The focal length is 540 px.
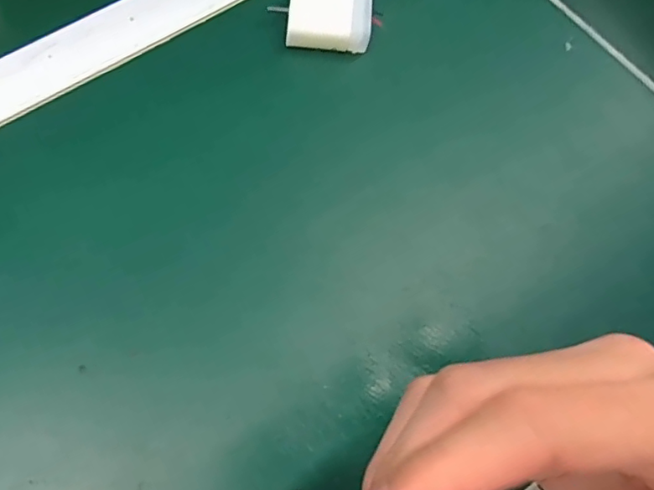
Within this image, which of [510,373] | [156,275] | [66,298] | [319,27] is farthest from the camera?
[156,275]

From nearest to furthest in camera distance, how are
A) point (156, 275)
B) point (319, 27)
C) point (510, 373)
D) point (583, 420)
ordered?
point (583, 420) < point (510, 373) < point (319, 27) < point (156, 275)

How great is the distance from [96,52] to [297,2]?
119 millimetres

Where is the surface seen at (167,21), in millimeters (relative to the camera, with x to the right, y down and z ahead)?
(-96, -133, 313)

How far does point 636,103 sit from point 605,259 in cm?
10.2

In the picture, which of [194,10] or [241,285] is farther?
[241,285]

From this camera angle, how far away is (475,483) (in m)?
0.133

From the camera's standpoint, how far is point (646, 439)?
137 mm

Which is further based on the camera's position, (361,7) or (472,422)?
(361,7)

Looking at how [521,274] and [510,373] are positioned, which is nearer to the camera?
[510,373]

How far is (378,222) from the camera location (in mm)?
425

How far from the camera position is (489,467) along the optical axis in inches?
5.23

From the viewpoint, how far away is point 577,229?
0.388 m

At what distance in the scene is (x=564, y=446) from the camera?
0.133 meters

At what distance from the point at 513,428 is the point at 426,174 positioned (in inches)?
11.55

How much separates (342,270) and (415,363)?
0.587ft

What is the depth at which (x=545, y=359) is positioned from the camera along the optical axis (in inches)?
6.52

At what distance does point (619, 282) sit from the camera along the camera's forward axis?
0.388 meters

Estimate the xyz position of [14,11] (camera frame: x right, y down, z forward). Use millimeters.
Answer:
(-932, -697, 1497)

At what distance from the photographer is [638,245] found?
0.372m

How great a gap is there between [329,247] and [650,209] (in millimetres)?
207

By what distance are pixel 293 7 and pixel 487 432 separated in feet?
0.846

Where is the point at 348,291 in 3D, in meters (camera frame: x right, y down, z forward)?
(0.014, 0.038, 0.436)
